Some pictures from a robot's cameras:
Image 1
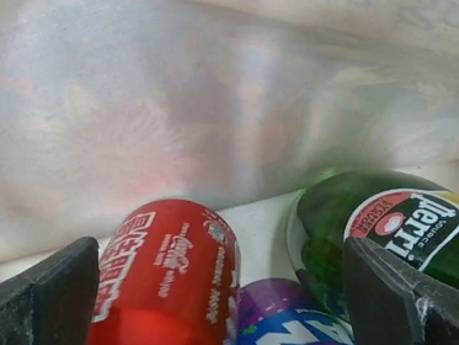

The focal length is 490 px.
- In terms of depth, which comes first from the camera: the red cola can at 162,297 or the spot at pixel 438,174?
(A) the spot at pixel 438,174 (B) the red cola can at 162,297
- (B)
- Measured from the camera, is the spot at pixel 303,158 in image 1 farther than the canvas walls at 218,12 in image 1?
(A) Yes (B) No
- (A)
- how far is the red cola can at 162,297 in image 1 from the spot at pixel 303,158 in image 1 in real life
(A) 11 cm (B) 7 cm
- (A)
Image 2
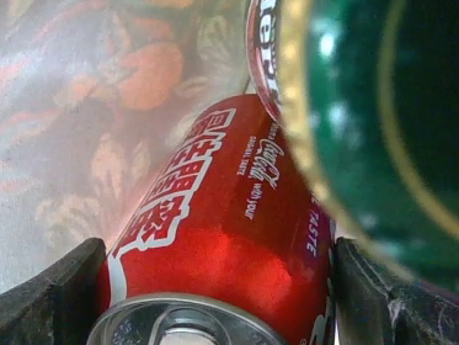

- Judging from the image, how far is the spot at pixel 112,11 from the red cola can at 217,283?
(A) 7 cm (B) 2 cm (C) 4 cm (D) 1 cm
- (A)
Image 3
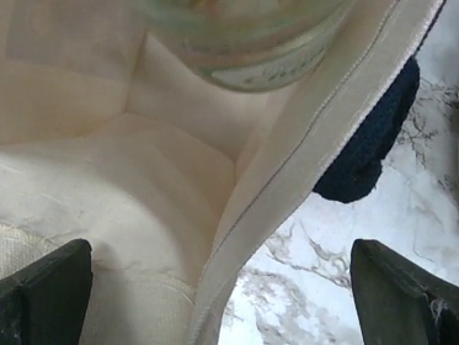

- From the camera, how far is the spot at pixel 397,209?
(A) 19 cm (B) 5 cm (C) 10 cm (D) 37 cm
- (D)
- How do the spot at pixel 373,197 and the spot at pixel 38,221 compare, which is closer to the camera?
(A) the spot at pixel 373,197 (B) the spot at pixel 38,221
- (B)
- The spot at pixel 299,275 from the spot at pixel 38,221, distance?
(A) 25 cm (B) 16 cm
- (A)
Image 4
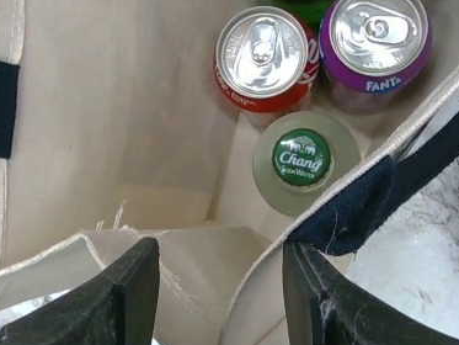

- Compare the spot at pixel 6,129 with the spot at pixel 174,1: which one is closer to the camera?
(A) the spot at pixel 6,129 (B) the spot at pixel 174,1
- (A)
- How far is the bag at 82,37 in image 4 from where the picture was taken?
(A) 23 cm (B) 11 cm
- (A)
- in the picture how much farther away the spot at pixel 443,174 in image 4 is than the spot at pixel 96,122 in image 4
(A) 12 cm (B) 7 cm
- (A)
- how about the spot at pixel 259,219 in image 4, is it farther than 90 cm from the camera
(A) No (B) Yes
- (A)
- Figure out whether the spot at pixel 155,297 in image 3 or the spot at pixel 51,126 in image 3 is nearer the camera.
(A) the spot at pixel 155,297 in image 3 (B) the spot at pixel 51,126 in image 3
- (A)
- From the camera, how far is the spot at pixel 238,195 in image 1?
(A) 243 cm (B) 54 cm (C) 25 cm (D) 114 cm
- (C)
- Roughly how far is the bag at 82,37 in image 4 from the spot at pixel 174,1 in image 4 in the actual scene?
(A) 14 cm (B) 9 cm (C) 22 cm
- (B)
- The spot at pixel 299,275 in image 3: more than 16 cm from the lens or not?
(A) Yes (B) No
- (A)
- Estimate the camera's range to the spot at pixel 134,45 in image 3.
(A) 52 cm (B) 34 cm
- (B)
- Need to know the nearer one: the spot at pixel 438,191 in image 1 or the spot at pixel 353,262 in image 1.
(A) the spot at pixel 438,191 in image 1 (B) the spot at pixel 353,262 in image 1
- (B)
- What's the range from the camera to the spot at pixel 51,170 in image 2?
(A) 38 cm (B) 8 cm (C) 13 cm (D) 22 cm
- (C)
